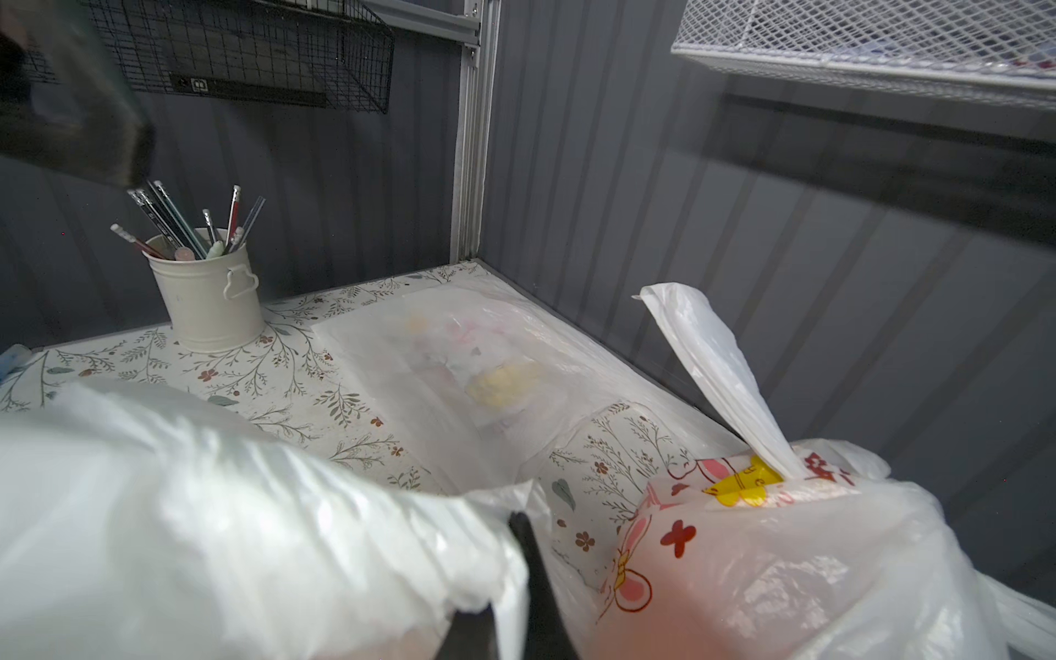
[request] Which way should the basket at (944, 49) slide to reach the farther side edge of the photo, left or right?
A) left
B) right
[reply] A)
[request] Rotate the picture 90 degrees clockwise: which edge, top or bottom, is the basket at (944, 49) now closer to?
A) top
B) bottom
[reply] B)
